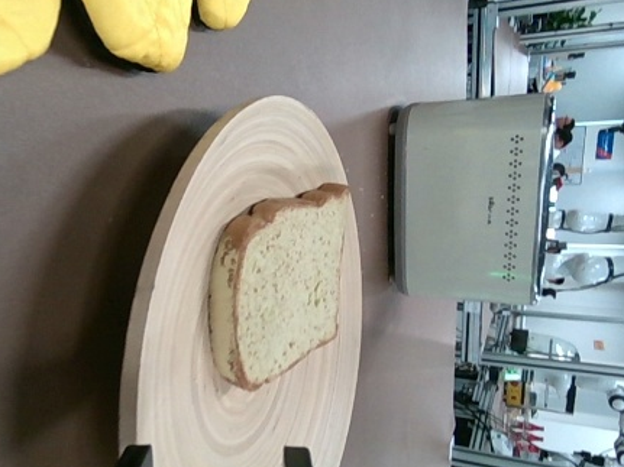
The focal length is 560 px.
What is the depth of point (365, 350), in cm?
65.8
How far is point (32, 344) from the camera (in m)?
0.22
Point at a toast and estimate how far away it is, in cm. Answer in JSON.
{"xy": [284, 288], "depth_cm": 34.1}
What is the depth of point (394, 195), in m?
0.70
